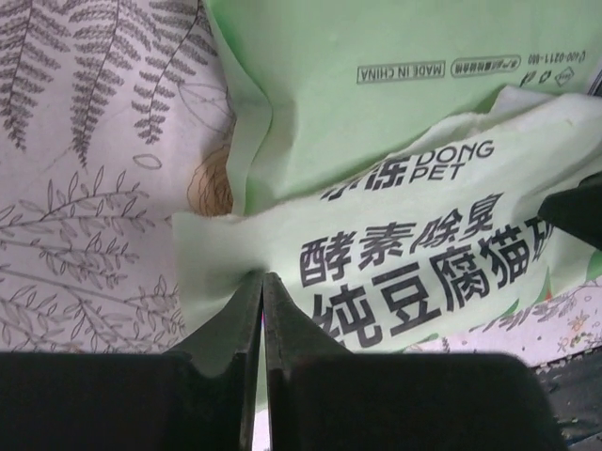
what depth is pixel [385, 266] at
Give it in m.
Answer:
0.174 m
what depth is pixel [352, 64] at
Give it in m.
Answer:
0.121 m
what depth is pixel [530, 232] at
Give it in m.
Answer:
0.207 m
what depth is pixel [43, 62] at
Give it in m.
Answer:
0.115 m
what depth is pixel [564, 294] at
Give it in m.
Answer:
0.249 m
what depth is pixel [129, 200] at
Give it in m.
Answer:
0.133 m
